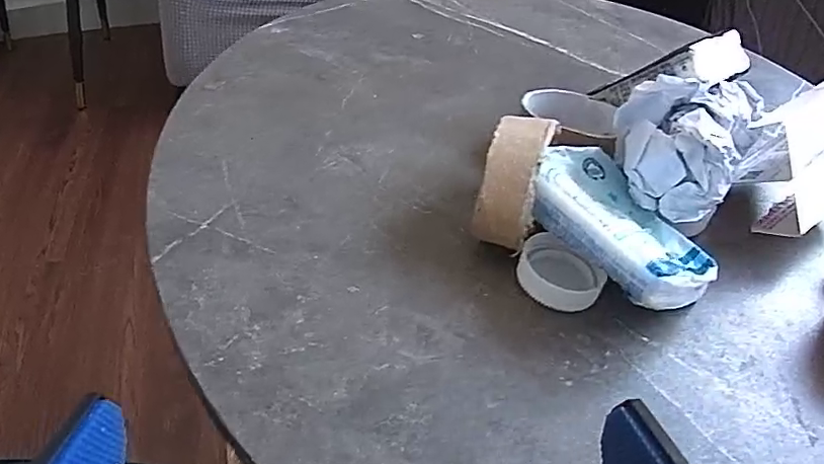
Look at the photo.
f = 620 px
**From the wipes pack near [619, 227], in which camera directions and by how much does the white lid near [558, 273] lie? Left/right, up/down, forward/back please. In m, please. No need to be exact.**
left by 0.02, down by 0.02, forward by 0.01

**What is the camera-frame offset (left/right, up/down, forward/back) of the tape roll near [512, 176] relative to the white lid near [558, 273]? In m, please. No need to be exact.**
left by 0.02, up by 0.03, forward by 0.00

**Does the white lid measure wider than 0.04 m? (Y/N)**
N.

